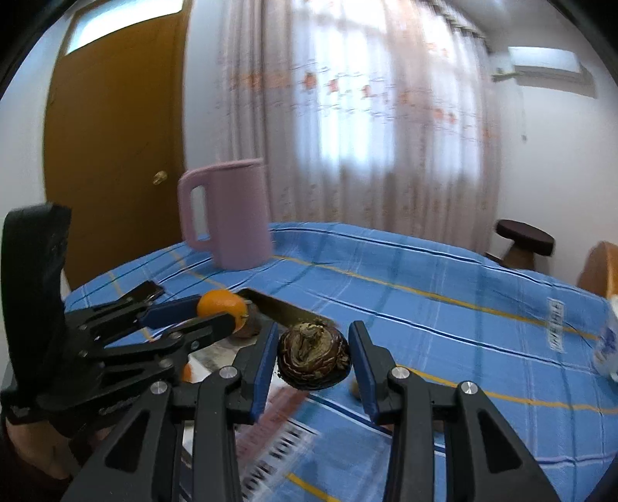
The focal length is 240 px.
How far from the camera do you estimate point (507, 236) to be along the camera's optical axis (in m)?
1.408

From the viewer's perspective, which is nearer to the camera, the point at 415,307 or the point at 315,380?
the point at 315,380

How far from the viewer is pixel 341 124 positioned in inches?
42.16

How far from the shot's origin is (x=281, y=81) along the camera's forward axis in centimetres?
84.4

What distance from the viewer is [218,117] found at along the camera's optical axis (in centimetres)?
78.4

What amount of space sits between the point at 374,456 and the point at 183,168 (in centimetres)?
119.6

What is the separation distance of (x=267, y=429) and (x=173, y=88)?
127.9 centimetres

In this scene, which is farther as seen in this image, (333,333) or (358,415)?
(358,415)

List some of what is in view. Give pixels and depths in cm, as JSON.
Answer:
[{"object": "dark brown scaly fruit", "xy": [314, 357], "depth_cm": 10.8}, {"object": "box", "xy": [286, 309], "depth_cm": 28.3}]

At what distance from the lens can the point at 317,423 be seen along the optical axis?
17.8cm

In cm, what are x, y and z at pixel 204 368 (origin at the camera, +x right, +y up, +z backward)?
(-12.1, -11.7, -23.1)

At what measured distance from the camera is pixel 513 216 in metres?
1.676

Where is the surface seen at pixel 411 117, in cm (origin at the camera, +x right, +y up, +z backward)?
(59.2, 87.7, -111.3)

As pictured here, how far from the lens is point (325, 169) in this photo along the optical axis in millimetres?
1114

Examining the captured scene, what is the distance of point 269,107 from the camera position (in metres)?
0.888

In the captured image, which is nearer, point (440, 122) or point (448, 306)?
point (448, 306)

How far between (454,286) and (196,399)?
0.379 meters

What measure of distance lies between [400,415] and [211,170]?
1.477ft
